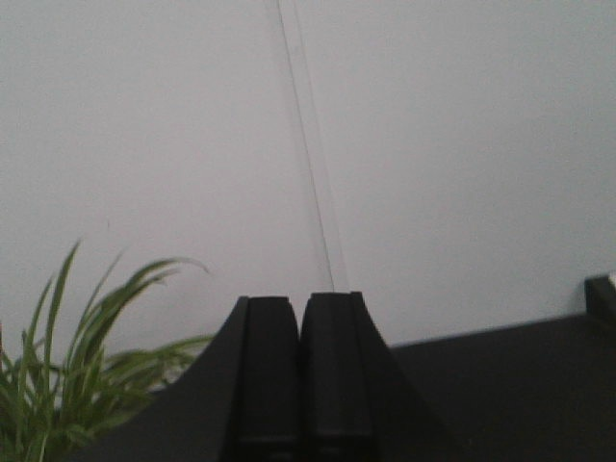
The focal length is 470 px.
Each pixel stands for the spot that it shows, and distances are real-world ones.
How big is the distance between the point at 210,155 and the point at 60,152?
9.78 inches

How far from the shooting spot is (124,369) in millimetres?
487

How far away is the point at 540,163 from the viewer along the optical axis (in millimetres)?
829

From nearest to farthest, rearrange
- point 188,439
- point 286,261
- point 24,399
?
point 188,439
point 24,399
point 286,261

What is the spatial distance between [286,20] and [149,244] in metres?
0.444

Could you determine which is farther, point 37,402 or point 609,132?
point 609,132

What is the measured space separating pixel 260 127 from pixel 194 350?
1.228ft

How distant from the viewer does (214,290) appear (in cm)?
85.1

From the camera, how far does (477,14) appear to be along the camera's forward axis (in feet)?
2.569

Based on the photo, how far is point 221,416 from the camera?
73mm

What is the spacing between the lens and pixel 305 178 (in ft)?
2.693

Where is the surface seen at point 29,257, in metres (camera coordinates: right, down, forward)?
(-0.463, 0.081, 0.830)

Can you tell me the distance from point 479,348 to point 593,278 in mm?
251

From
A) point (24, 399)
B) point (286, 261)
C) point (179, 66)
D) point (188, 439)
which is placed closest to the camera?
point (188, 439)

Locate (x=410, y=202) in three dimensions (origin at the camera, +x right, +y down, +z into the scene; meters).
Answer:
(0.200, -0.014, 0.834)

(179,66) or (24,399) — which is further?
(179,66)

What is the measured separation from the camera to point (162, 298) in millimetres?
851

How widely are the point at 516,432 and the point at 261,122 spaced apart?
0.585 meters

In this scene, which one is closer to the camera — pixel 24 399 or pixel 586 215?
pixel 24 399

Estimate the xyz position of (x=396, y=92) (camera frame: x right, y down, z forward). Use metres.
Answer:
(0.167, -0.199, 0.801)

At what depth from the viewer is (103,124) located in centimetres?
79.4

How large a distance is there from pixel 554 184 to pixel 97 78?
79.7 centimetres

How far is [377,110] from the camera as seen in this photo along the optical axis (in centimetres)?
80.5
